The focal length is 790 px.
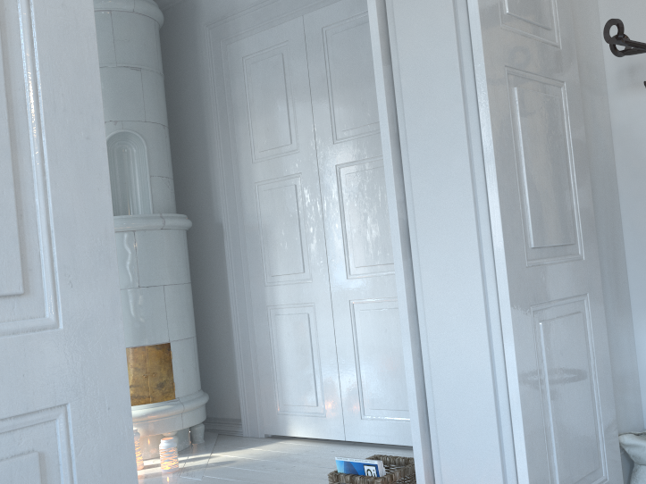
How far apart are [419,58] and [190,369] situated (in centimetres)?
266

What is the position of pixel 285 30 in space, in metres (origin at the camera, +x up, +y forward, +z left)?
(1.17, 4.40, 0.21)

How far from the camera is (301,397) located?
4.43 metres

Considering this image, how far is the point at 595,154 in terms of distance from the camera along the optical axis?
3.02m

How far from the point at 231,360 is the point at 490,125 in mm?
3008

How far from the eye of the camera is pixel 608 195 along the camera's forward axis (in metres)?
3.08

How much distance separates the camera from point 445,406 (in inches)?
94.8

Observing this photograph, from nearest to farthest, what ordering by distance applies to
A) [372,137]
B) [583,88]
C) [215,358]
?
[583,88] < [372,137] < [215,358]

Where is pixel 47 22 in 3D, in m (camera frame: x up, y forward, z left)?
(0.34, 1.23, 0.42)

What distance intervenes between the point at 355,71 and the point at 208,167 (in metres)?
1.30

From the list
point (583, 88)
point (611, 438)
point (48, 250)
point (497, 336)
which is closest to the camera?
point (48, 250)

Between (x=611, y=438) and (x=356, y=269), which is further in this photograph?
(x=356, y=269)

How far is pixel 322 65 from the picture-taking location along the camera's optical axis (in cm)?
423

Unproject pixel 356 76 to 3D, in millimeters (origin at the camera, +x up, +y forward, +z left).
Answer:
(853, 4084, -171)

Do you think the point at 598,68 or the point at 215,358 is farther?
the point at 215,358

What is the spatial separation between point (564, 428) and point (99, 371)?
164 cm

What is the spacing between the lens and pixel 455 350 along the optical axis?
93.6 inches

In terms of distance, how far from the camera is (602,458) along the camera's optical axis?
8.57ft

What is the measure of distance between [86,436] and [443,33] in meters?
1.64

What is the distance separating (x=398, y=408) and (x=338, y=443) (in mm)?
493

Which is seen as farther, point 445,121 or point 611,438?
point 611,438

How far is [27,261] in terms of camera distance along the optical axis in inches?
45.9

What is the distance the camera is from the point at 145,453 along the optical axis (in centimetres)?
436
